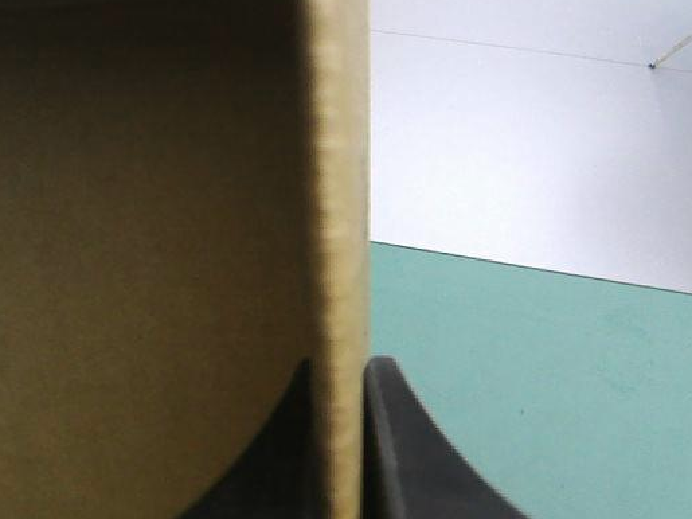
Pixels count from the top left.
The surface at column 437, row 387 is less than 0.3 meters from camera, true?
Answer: nope
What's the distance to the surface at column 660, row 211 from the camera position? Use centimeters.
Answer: The surface at column 660, row 211 sits about 190.4 centimeters away.
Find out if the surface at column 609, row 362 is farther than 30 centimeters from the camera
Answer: yep
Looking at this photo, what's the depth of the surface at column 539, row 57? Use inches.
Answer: Approximately 91.6 inches.
